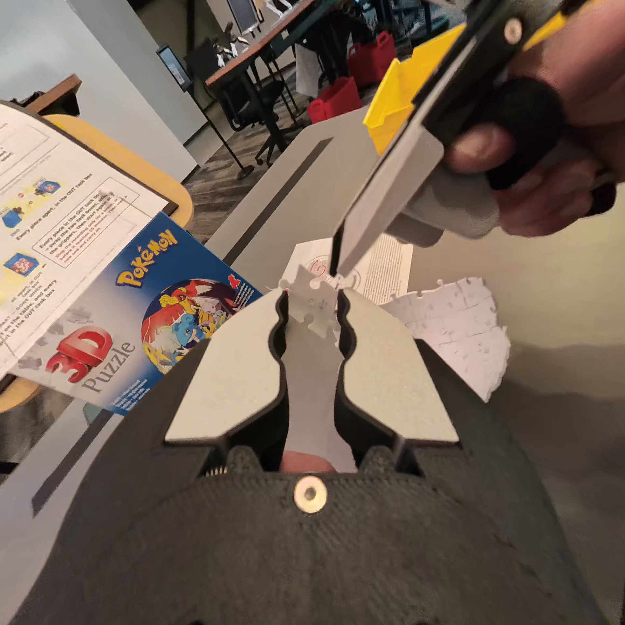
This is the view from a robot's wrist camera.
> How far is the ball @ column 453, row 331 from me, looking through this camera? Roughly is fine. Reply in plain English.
The distance between the lens and the ball @ column 453, row 331 is 23 centimeters.
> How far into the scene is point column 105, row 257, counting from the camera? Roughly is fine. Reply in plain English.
The camera's distance to point column 105, row 257 comes out to 31 centimeters.
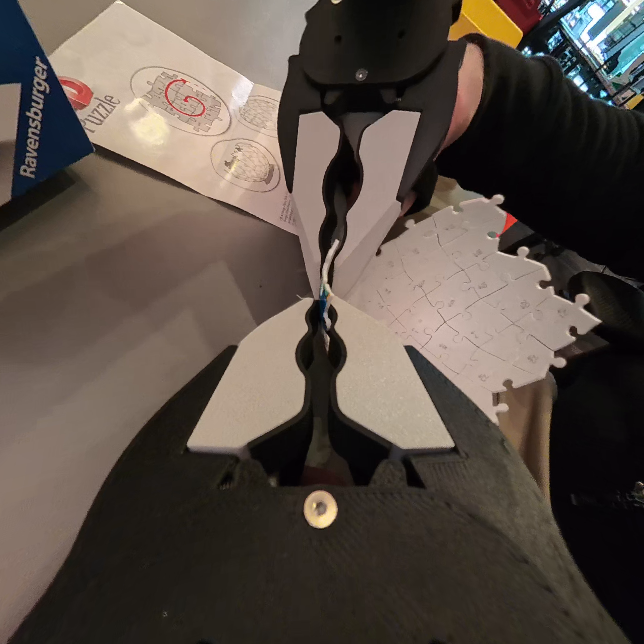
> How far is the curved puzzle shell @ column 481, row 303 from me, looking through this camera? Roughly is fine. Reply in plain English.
The distance between the lens and the curved puzzle shell @ column 481, row 303 is 17 centimeters.
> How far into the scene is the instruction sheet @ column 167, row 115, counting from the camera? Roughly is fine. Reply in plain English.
The camera's distance to the instruction sheet @ column 167, row 115 comes out to 19 centimeters.
